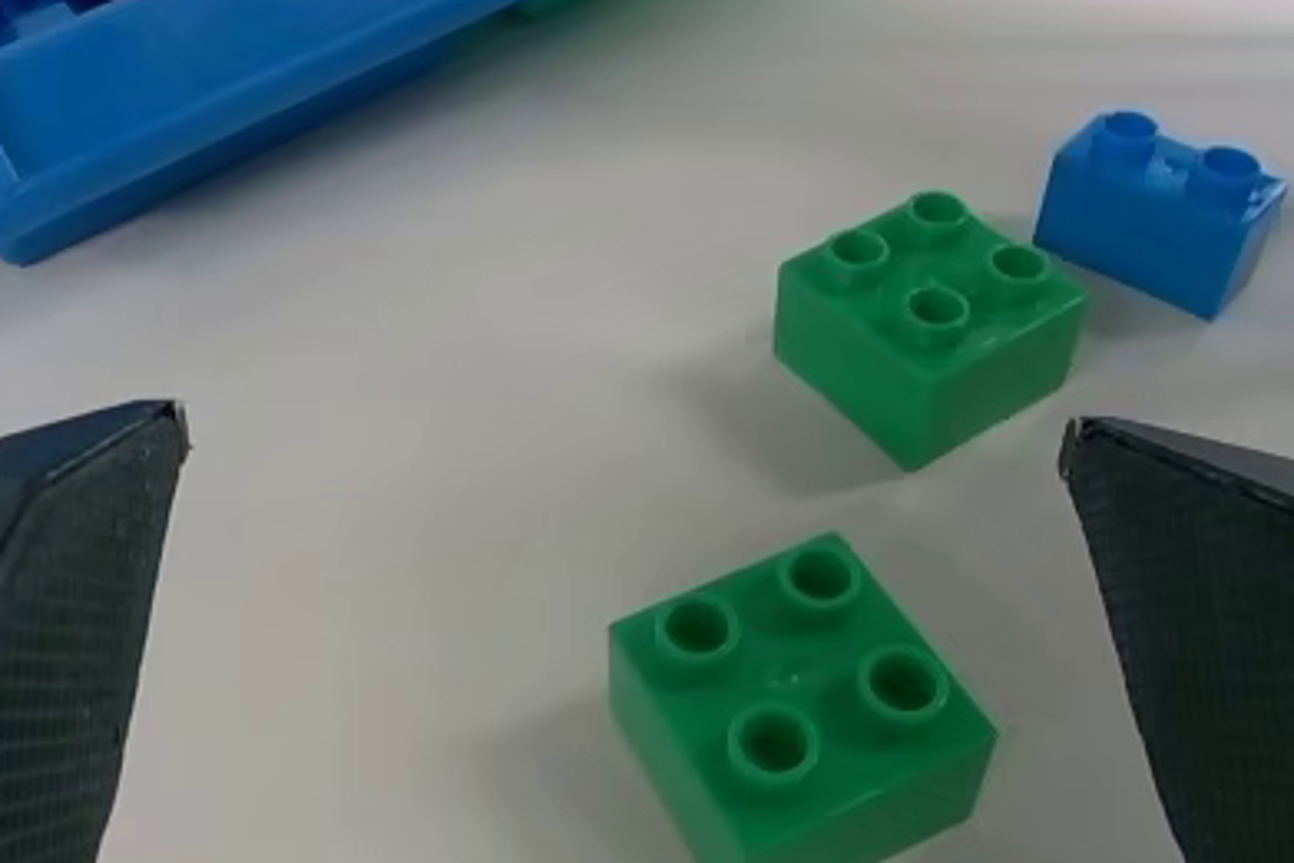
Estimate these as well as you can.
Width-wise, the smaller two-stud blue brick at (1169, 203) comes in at 3.3 cm.
